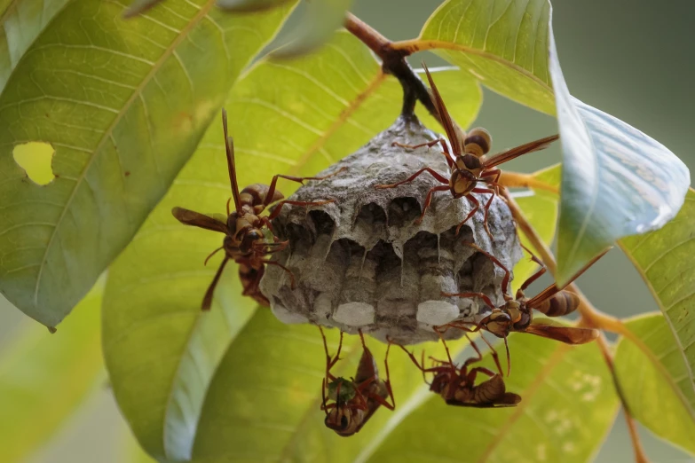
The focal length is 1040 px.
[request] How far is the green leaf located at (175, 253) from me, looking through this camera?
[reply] about 0.17 m
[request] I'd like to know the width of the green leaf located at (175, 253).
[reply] about 0.03 m
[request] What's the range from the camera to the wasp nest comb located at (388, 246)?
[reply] about 0.15 m
